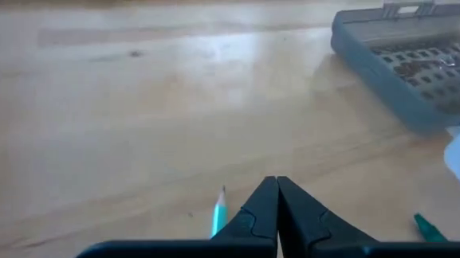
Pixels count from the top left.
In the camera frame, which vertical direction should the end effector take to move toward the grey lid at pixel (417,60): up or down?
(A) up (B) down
(A)
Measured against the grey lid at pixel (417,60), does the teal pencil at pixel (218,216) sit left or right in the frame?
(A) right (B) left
(B)
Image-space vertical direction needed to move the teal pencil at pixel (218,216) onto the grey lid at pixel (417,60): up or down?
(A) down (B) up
(B)
